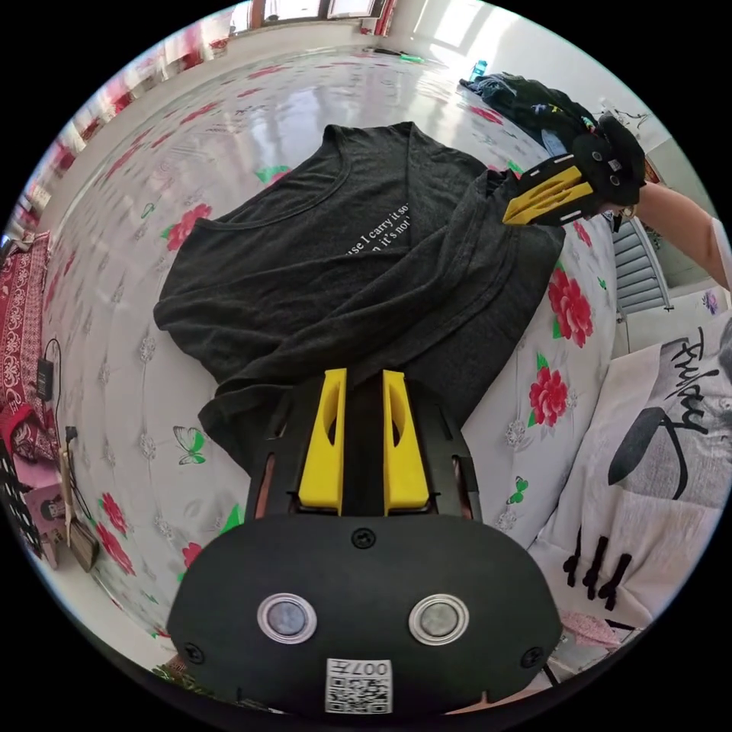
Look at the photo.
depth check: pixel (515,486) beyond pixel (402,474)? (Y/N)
Y
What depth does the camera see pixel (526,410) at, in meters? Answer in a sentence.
In camera coordinates, pixel (526,410) has a depth of 0.218 m.
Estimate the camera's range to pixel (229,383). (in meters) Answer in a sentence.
The depth of pixel (229,383) is 0.165 m.
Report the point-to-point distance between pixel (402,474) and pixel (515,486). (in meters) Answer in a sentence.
The Euclidean distance from pixel (402,474) to pixel (515,486) measures 0.247 m.
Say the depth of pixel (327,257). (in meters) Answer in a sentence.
From the lens, pixel (327,257) is about 0.201 m away.
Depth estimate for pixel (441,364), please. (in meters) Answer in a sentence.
The z-distance from the camera to pixel (441,364) is 0.193 m.
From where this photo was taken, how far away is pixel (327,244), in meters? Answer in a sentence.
The distance from the camera to pixel (327,244) is 0.202 m.
